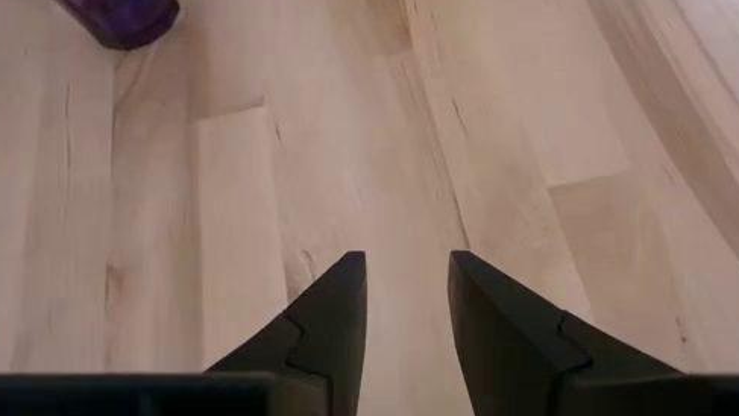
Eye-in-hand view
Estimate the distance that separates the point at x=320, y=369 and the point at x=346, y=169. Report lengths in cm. 20.6 cm
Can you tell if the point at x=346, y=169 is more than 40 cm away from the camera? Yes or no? No
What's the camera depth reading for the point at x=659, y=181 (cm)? 24.7 cm
